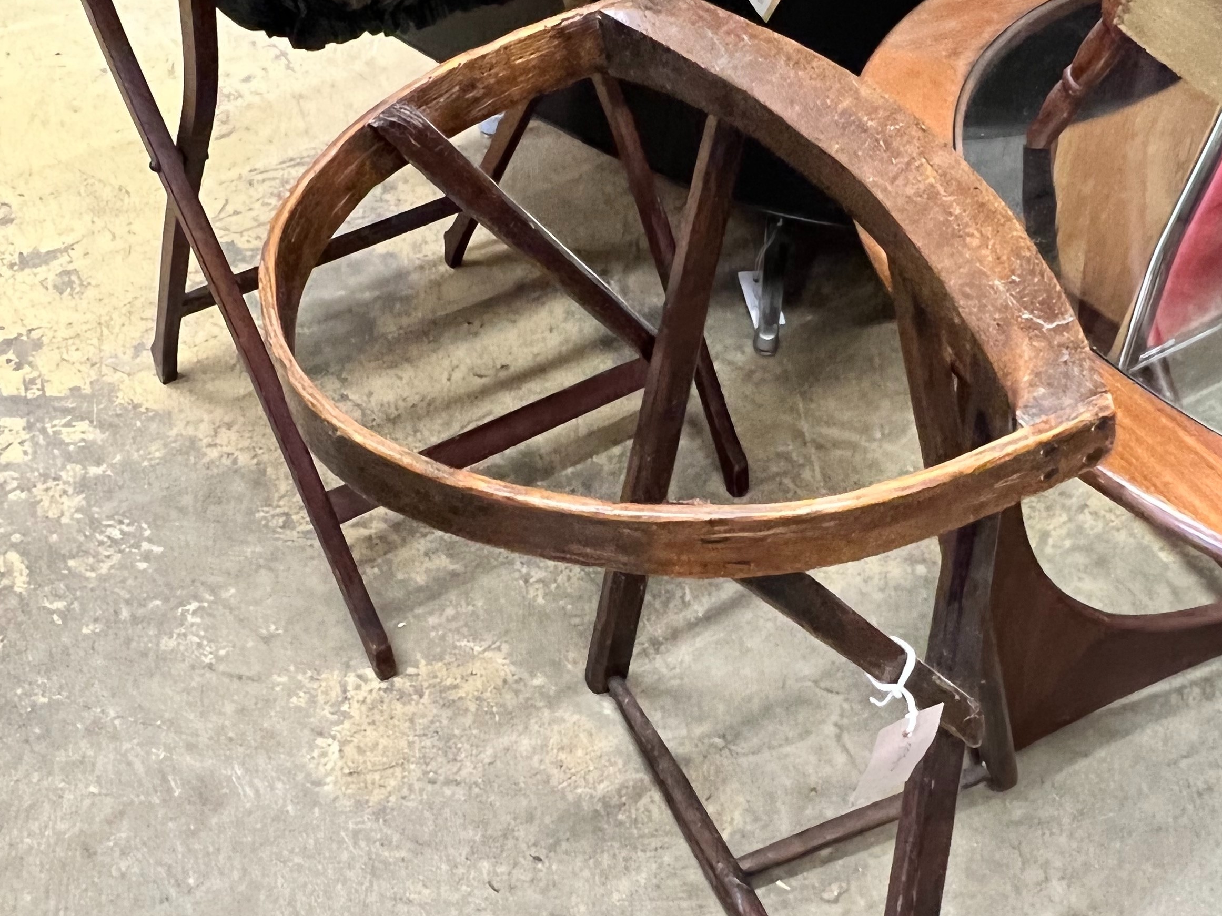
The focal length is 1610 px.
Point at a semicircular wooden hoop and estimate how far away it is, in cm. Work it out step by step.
Location: (858, 173)
Edge pixels: (273, 230), (1093, 364)
Span in pixels = sqrt((1093 - 273)^2 + (364 - 230)^2) = 831 px
Real span: about 36.3 cm
Depth = focal length * real span / span in pixels = 1610 * 36.3 / 831 = 70.3 cm
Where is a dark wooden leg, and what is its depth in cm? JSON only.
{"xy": [183, 199], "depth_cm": 111.9}
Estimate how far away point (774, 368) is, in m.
1.430
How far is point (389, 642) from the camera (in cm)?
119.8
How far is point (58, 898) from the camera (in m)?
1.067
